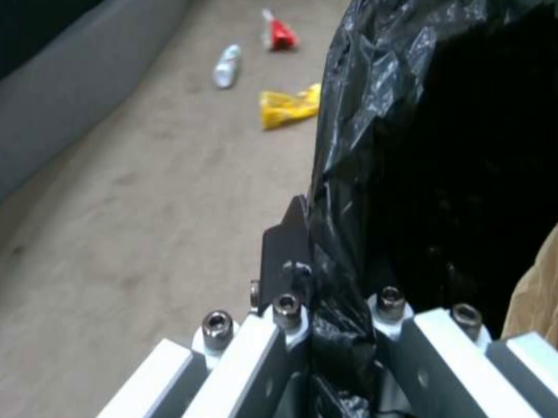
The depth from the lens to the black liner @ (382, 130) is 10.8 cm.
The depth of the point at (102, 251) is 59.4 cm.
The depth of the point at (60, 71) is 71.4 cm.
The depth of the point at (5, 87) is 62.2 cm.
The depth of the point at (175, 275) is 55.5 cm.
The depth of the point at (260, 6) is 124.6 cm.
